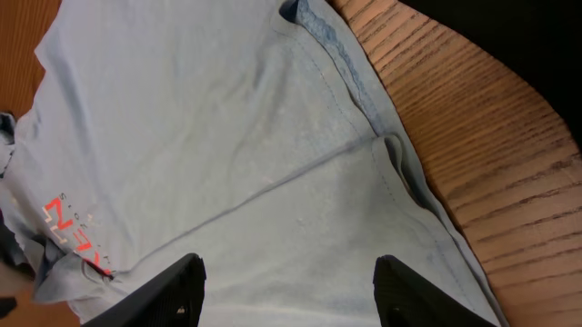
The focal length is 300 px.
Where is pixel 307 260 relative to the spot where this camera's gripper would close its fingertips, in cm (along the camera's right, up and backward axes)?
(1.5, -3.9, -12.8)

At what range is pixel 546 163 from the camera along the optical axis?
0.426 feet

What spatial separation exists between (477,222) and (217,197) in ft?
0.598

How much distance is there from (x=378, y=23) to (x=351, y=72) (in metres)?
0.026

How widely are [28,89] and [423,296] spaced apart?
43.0 cm

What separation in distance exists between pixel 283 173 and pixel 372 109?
75 millimetres

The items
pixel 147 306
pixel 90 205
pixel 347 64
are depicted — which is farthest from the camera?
pixel 90 205

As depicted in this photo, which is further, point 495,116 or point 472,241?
point 472,241

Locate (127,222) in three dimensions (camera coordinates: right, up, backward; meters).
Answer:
(-0.184, -0.068, -0.336)

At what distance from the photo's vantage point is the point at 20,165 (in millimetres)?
425

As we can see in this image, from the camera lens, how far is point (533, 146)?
0.426 feet

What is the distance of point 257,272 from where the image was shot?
0.258 m

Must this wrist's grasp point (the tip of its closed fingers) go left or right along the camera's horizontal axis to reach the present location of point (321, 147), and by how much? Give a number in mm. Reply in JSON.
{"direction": "right", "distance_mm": 20}

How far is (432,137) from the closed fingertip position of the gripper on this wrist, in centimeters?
10.2

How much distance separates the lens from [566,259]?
14.1 centimetres

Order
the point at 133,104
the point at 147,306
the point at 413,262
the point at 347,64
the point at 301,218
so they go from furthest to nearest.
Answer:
1. the point at 133,104
2. the point at 301,218
3. the point at 413,262
4. the point at 347,64
5. the point at 147,306

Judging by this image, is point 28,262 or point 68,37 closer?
point 68,37

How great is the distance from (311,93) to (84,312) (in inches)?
24.91

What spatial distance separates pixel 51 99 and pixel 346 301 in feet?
1.155

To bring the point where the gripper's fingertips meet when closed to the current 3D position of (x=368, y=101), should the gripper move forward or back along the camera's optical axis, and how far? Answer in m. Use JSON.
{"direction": "forward", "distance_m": 0.062}

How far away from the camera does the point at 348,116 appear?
16.5 centimetres

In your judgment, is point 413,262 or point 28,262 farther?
point 28,262

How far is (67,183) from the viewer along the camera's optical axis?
372 mm

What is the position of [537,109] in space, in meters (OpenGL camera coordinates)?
(0.106, 0.023, -0.124)

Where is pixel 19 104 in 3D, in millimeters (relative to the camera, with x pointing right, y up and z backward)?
(-324, 71, -353)

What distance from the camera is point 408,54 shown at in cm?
13.9

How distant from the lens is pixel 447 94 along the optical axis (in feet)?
0.452
